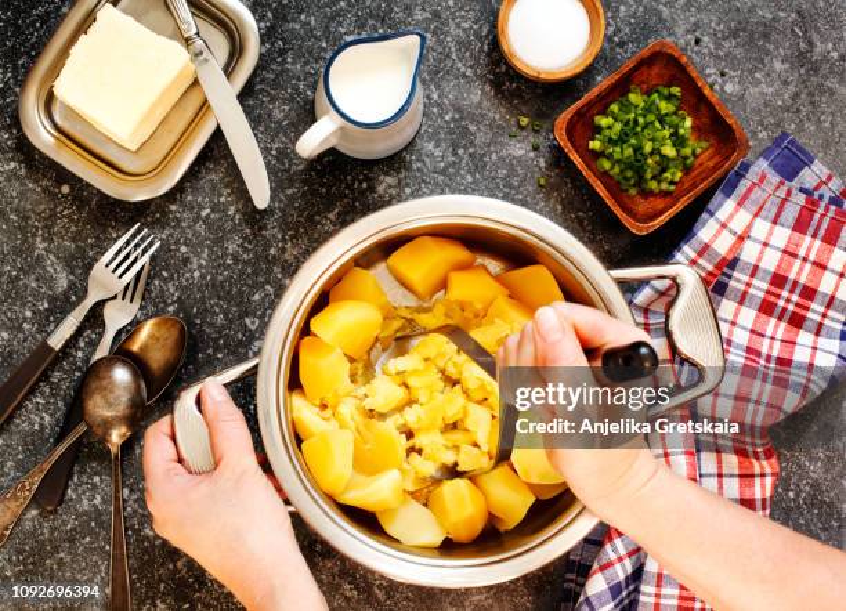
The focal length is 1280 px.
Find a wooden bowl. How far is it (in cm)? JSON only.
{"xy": [702, 129], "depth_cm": 90.7}
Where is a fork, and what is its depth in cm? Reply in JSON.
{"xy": [73, 414], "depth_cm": 89.9}
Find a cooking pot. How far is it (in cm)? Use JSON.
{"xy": [498, 249], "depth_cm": 86.6}
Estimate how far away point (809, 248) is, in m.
0.902
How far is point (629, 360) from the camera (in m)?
0.707
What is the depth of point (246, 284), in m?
0.910
